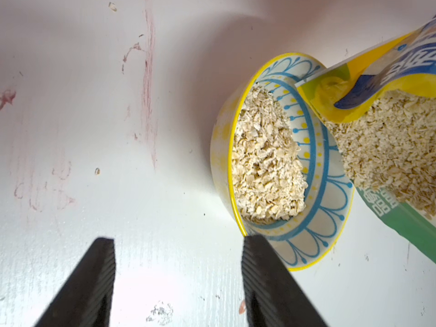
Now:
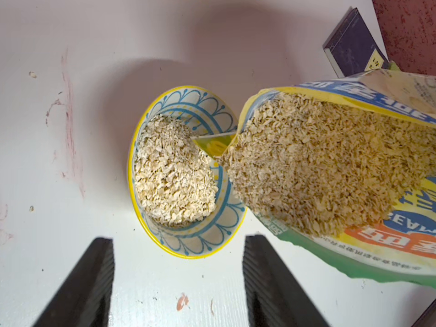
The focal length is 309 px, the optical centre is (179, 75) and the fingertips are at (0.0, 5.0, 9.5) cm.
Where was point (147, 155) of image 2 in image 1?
[242, 132]
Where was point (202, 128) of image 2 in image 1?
[297, 108]
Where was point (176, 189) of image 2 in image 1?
[269, 180]
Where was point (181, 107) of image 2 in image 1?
[281, 79]
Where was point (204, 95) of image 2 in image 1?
[315, 68]
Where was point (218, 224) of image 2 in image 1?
[310, 229]
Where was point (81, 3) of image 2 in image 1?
out of view
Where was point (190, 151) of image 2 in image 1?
[288, 136]
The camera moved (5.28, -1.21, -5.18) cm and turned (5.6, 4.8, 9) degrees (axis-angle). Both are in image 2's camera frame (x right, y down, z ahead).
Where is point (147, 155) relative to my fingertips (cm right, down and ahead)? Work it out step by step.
Match in image 1: (242, 132)
Lens distortion: small
With the camera's turn undone = (242, 132) rotated by (-5.6, -4.8, -9) degrees = (227, 154)
Parallax in x = 227 − 147 = 80 px
Pixels from centre = 227 − 179 = 48 px
Depth = (focal length × move right − pixels from centre × move ahead) ÷ parallax = (309 × 5.28 − 48 × (-5.18)) ÷ 80 = (1631.52 − (-248.64)) ÷ 80 = 1880.16 ÷ 80 = 23.5 cm
Right of the camera ≈ -2.4 cm
Down from the camera ≈ 5.7 cm
Offset = (right, down, depth) − fingertips = (-2.4, 5.7, 23.5) − (0.0, 5.0, 9.5) = (-2.4, 0.7, 14.0) cm
Between the fingers? no
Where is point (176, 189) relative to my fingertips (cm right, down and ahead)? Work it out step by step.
Match in image 1: (269, 180)
Lens distortion: small
With the camera's turn undone = (269, 180) rotated by (-5.6, -4.8, -9) degrees = (262, 198)
Parallax in x = 262 − 176 = 86 px
Pixels from centre = 262 − 179 = 83 px
Depth = (focal length × move right − pixels from centre × move ahead) ÷ parallax = (309 × 5.28 − 83 × (-5.18)) ÷ 86 = (1631.52 − (-429.94)) ÷ 86 = 2061.46 ÷ 86 = 24.0 cm
Right of the camera ≈ -0.2 cm
Down from the camera ≈ 8.3 cm
Offset = (right, down, depth) − fingertips = (-0.2, 8.3, 24.0) − (0.0, 5.0, 9.5) = (-0.2, 3.3, 14.5) cm
Between the fingers? no
